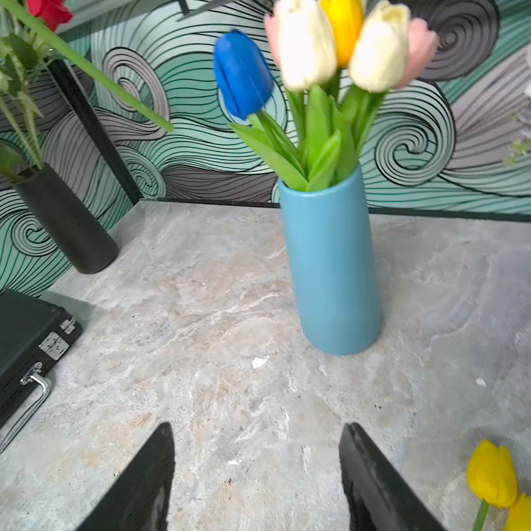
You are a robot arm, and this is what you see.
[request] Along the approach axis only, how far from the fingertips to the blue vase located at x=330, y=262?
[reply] 20.6 cm
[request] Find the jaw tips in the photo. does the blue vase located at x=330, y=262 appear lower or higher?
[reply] higher
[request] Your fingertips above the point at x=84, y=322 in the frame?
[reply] no
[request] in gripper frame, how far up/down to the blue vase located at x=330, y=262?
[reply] 4.1 cm down
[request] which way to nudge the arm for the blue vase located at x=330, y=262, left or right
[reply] right
